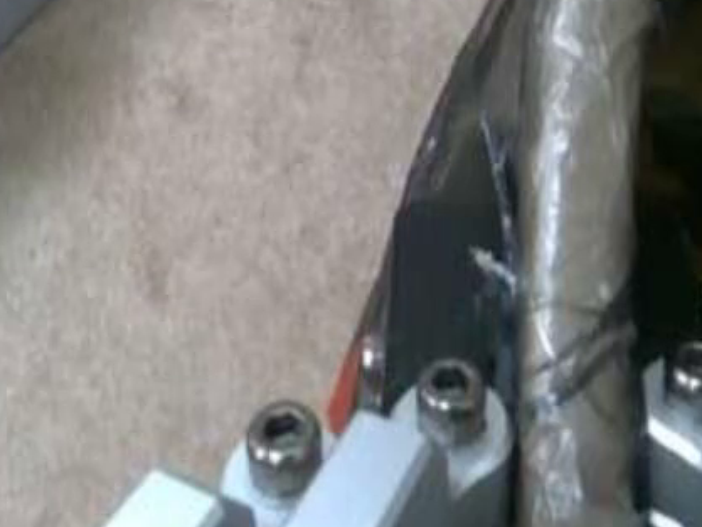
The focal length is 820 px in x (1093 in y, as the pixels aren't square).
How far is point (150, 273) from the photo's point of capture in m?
0.578

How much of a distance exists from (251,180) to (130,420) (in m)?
0.143

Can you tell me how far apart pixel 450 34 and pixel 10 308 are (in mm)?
341

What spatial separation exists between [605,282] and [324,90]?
0.509 metres

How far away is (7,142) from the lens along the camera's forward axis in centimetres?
64.6

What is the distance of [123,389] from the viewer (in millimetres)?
554

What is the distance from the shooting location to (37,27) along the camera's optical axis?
0.679m

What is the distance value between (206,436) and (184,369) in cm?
3.9

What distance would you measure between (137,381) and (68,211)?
0.122 meters

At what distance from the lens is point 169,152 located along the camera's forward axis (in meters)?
0.609

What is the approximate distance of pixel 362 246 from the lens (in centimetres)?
54.5

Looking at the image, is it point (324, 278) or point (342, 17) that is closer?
point (324, 278)

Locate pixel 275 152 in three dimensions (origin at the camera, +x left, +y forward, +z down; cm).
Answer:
(5.2, 58.7, -5.9)

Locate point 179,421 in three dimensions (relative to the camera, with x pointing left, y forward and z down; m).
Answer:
(0.107, 0.537, 0.075)

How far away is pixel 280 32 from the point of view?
623 mm

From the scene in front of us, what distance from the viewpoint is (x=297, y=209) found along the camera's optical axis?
1.864 feet

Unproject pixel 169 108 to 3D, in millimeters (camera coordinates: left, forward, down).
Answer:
(134, 622, -87)

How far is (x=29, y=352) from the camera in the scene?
580 millimetres
